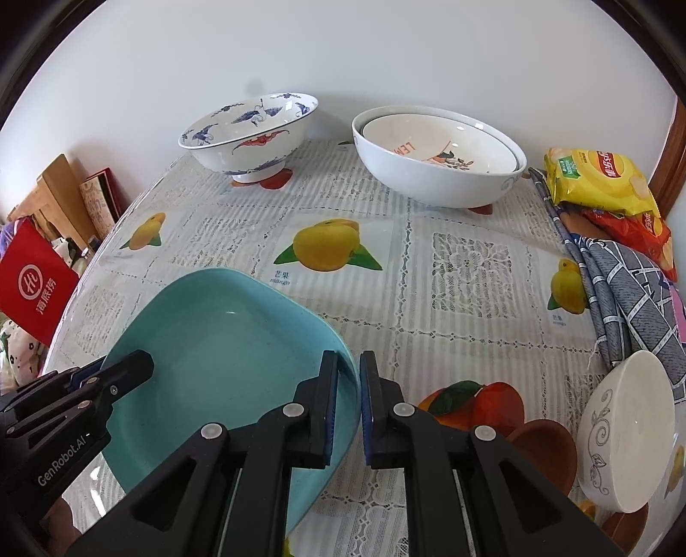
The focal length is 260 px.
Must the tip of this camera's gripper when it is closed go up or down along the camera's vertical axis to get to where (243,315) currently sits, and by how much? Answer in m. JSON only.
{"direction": "up", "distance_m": 0.023}

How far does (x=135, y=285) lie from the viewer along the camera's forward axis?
0.698 ft

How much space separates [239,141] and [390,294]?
0.203 m

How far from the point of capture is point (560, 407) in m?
0.139

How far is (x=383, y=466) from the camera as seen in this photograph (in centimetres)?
6.3

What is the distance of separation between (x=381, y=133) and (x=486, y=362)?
0.278 meters

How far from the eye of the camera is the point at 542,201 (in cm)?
28.0

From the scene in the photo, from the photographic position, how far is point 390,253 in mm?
220

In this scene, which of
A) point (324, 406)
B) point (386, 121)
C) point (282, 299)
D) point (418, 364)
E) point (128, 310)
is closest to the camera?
point (324, 406)

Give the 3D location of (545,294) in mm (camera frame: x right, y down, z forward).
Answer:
(183, 2, 196)

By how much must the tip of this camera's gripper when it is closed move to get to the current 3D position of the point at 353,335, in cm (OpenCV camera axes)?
(0.2, -0.6, 5.3)

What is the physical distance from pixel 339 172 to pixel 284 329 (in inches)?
9.35

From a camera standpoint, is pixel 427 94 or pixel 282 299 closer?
pixel 282 299

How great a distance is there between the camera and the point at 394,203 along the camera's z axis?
10.34 inches

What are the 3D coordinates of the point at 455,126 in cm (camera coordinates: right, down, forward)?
(14.4, -22.4, 28.4)

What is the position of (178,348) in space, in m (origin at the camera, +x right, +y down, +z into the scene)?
(-0.105, 0.035, 0.135)

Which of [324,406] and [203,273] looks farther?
[203,273]

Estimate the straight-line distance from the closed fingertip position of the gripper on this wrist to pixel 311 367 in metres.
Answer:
0.022

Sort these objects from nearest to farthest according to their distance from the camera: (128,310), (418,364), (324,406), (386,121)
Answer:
(324,406) < (418,364) < (128,310) < (386,121)

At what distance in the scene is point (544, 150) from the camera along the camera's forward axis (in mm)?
297

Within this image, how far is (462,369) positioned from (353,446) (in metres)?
0.089

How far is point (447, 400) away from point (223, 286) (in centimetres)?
15.8

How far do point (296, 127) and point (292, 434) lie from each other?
27.7cm

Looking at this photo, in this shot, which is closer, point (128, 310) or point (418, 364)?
point (418, 364)

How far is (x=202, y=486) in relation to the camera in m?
0.041

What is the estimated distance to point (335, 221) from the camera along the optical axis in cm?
24.1

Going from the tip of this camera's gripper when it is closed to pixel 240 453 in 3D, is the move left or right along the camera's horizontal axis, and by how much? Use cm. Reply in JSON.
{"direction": "left", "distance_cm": 3.2}
